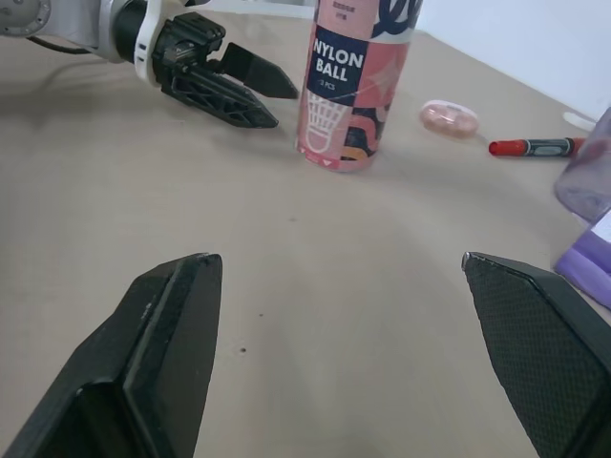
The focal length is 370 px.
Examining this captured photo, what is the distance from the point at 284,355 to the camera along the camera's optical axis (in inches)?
6.15

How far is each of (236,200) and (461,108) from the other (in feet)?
0.92

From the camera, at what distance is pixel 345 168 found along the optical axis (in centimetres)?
27.9

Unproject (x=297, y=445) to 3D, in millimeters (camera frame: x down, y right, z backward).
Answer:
(75, -3, -130)

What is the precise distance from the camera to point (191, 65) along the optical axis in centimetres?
27.0

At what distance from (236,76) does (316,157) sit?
0.11 metres

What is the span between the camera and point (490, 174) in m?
0.33

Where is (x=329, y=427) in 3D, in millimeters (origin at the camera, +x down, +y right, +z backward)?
(72, 8, -137)

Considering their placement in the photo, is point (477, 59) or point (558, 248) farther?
point (477, 59)

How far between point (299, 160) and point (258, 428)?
0.634ft

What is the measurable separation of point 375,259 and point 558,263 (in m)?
0.12

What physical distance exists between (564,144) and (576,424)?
1.293ft

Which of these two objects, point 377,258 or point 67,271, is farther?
point 377,258

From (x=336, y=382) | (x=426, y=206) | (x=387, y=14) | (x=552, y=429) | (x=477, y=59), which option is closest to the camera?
(x=552, y=429)

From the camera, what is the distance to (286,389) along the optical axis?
14.5cm

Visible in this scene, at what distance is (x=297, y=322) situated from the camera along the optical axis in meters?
0.17

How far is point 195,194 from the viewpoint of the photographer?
0.23m

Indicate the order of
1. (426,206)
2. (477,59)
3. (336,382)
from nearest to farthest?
1. (336,382)
2. (426,206)
3. (477,59)

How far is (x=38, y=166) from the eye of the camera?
0.713 feet

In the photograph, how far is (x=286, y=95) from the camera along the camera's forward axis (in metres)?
0.33

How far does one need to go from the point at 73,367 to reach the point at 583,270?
0.873 ft

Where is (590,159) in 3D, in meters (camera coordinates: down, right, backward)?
(-0.058, 0.231, -0.304)

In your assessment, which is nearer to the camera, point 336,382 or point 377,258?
point 336,382
